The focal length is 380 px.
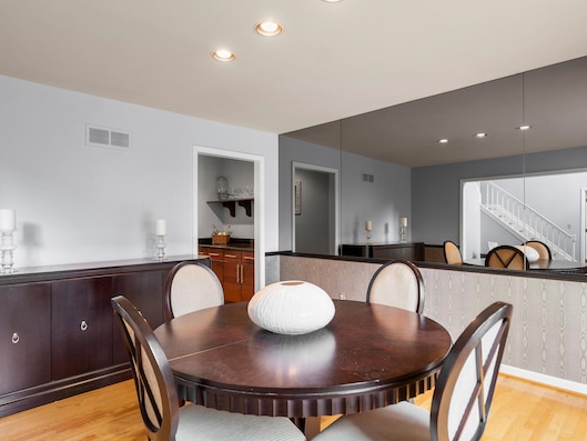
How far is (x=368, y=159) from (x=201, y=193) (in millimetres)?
3373

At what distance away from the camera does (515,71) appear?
110 inches

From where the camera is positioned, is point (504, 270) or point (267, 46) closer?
point (267, 46)

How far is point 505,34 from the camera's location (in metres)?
2.26

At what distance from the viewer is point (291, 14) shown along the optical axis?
2.07 meters

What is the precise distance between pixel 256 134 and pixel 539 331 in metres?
3.58

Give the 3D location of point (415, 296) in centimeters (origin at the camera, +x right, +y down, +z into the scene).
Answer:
(74, 46, 227)

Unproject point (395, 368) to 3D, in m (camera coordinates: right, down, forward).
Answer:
(0.34, 0.50, 1.26)

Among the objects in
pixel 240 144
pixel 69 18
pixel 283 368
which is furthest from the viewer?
pixel 240 144

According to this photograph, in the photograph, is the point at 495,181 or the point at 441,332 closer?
the point at 441,332

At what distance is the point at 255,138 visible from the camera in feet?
15.5

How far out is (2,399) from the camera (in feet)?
8.32

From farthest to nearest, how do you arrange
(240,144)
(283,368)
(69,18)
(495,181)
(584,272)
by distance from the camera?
(240,144), (495,181), (584,272), (69,18), (283,368)

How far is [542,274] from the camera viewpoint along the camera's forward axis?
9.12ft

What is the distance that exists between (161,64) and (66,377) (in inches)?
92.9

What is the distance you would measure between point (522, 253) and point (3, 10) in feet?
12.2

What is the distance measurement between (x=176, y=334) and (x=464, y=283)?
2505 mm

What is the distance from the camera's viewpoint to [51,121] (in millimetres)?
3168

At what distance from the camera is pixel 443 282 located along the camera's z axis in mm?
3340

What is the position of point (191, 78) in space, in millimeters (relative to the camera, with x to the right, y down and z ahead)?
(-798, -1116, 2991)

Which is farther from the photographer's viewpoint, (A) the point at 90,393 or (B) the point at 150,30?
(A) the point at 90,393

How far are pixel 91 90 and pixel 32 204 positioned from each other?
41.7 inches

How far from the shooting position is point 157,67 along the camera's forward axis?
2.78 metres
